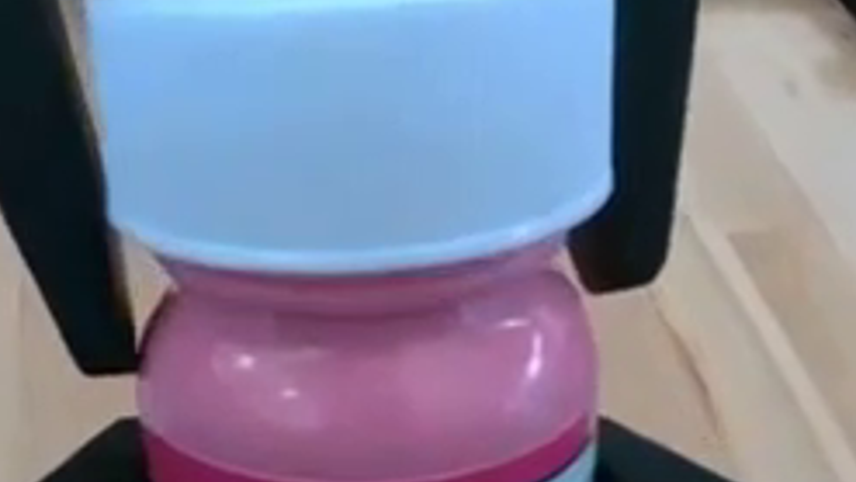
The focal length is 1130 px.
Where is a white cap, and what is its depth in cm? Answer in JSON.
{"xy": [355, 74], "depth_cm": 7.0}
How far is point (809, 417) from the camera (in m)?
0.396
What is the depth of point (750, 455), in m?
0.382
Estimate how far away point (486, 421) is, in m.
0.079
